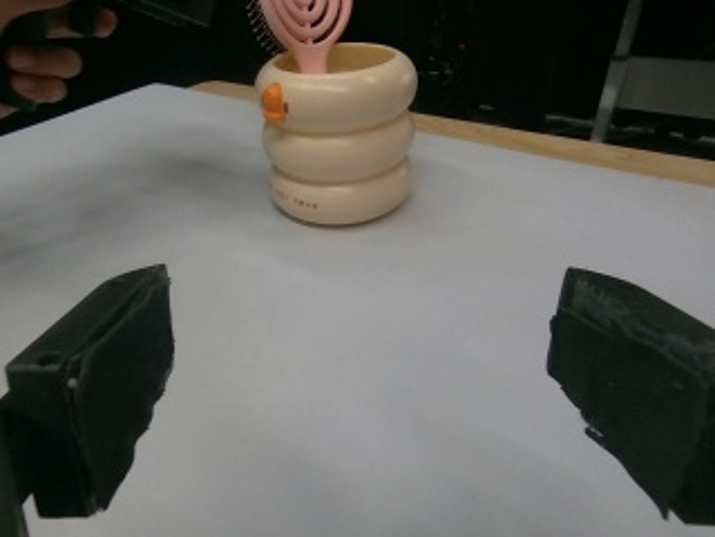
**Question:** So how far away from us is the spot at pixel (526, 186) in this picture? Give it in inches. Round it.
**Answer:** That's 14 inches.

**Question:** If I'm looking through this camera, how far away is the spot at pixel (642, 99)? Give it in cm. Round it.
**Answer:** Approximately 153 centimeters.

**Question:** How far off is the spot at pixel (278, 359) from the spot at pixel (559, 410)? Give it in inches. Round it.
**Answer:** Roughly 5 inches in a straight line.

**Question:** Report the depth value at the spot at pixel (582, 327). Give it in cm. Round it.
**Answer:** Depth: 9 centimeters.

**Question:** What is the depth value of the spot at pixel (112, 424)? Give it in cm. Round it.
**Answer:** Around 7 centimeters.

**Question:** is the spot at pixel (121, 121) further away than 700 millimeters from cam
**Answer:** no

